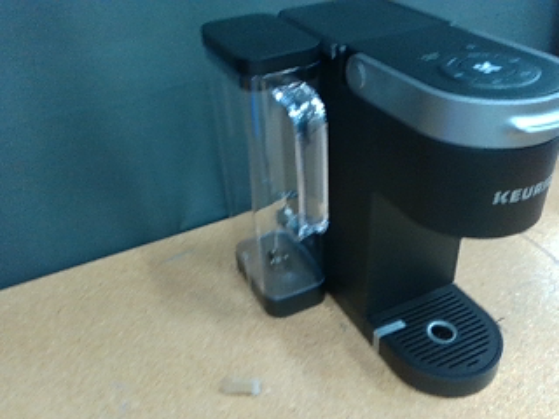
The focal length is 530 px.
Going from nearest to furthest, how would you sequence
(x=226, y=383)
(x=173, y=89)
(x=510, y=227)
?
(x=510, y=227), (x=226, y=383), (x=173, y=89)

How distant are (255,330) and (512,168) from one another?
0.336m

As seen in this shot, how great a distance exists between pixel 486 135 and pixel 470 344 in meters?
0.259

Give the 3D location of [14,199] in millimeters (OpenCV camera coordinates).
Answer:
(-320, -11, 631)

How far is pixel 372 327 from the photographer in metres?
0.550

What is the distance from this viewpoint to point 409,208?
1.380 feet

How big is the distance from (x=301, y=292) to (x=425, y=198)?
236 millimetres

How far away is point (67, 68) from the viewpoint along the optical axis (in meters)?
0.593

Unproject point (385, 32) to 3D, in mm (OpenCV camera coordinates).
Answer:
(84, -152, 463)

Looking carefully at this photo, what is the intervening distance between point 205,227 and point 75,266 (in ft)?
0.571

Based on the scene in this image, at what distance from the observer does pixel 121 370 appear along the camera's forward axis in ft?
1.815

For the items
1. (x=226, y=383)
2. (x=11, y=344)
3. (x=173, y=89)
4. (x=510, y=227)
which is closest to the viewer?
(x=510, y=227)

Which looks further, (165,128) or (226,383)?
(165,128)

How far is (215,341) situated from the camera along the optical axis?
1.906ft

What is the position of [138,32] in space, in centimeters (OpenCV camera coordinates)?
(-16.9, -20.1, 61.1)

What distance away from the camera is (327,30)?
0.474 m

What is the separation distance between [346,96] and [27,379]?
0.426 metres

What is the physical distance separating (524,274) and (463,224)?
0.306m

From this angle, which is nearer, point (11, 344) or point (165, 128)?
point (11, 344)

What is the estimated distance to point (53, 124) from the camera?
61.2 cm

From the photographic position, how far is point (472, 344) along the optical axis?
529mm

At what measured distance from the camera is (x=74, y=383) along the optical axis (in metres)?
0.543
